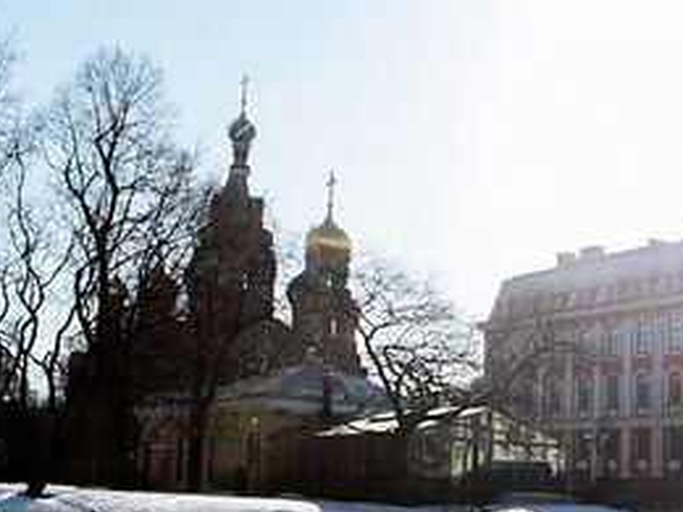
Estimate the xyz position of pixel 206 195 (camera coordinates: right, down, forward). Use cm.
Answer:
(-425, -187, 3703)

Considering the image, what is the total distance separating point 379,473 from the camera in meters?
41.9

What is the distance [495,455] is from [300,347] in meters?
17.7

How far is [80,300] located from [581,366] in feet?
159

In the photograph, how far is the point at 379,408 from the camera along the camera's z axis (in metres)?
57.3

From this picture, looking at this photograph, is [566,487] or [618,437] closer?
[566,487]

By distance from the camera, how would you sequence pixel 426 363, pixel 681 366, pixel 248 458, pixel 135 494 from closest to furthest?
pixel 135 494 → pixel 426 363 → pixel 248 458 → pixel 681 366

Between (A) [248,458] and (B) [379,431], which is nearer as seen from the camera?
(B) [379,431]

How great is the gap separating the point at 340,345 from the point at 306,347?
100 inches

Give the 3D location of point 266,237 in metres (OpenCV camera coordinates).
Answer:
(-2.81, -0.66, 44.16)

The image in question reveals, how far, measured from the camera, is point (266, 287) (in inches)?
1703

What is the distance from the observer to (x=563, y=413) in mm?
75941

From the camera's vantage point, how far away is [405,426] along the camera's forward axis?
42.6 meters

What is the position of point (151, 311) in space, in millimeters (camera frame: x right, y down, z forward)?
(-5439, 1584, 33433)

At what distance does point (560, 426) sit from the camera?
75191 mm

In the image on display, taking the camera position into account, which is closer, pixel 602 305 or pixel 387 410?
pixel 387 410

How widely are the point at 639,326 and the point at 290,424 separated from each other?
1056 inches

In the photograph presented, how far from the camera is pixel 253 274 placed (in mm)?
41830

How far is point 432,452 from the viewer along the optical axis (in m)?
47.9

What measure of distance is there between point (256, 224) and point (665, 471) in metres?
32.4

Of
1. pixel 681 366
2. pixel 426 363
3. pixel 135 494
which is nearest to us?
pixel 135 494

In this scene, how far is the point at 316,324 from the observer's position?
6199 centimetres

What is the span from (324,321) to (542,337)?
1287cm
